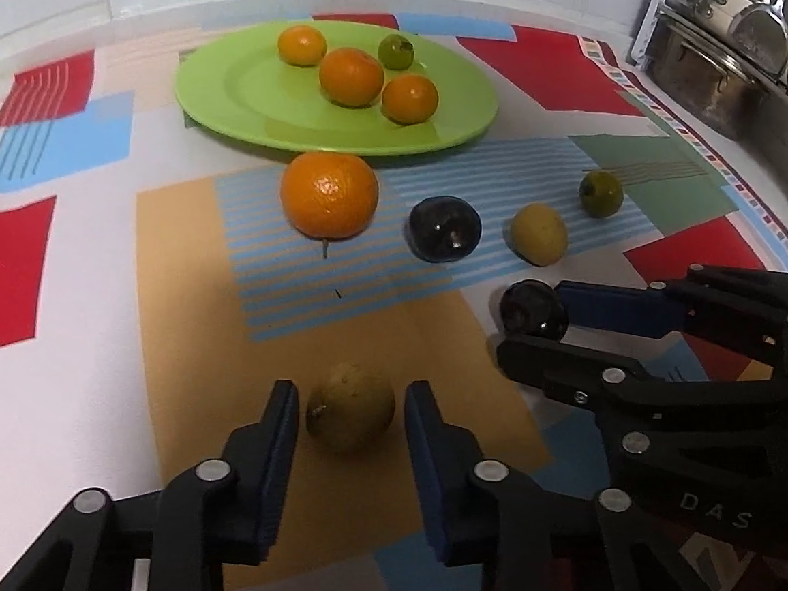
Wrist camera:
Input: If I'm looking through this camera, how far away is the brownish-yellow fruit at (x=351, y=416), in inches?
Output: In camera coordinates, the brownish-yellow fruit at (x=351, y=416) has a depth of 4.4 in.
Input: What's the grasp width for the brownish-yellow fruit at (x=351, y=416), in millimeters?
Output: The estimated width of the brownish-yellow fruit at (x=351, y=416) is 29 mm.
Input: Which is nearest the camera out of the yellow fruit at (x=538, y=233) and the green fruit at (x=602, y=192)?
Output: The yellow fruit at (x=538, y=233) and the green fruit at (x=602, y=192) differ in depth, and the closer of them is the yellow fruit.
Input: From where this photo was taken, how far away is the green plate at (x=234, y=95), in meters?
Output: The camera is separated from the green plate at (x=234, y=95) by 0.240 m.
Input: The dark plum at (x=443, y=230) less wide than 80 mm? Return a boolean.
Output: true
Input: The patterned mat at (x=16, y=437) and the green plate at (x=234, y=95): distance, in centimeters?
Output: Straight-line distance, the patterned mat at (x=16, y=437) to the green plate at (x=234, y=95): 22.5 cm.
